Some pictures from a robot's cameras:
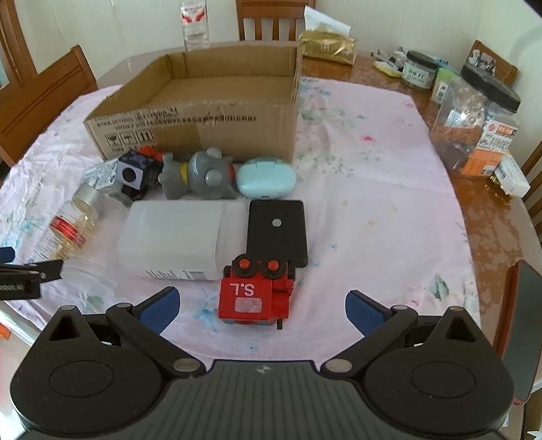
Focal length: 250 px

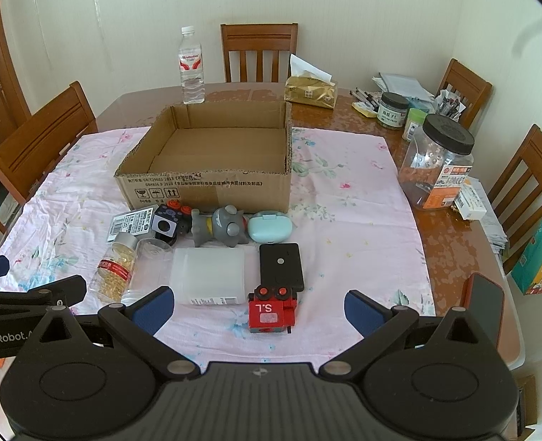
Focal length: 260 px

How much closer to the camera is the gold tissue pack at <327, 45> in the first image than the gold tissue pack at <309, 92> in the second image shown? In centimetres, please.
14.2 cm
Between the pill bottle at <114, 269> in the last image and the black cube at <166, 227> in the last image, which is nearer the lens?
The pill bottle
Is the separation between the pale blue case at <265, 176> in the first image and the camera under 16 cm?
No
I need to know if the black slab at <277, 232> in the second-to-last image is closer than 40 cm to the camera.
Yes
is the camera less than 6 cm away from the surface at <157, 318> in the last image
No
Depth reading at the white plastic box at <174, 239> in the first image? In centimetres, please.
18.3 cm
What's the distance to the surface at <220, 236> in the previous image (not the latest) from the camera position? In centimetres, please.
19.3 cm
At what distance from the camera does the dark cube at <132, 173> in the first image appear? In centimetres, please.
23.1 cm
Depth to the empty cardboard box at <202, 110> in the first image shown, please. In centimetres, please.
22.8 cm
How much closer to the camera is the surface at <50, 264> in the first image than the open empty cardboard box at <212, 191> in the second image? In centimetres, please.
19.0 cm
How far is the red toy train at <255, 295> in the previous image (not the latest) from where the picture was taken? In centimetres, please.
16.9 cm
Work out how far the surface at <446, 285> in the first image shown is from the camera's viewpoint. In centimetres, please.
19.4 cm
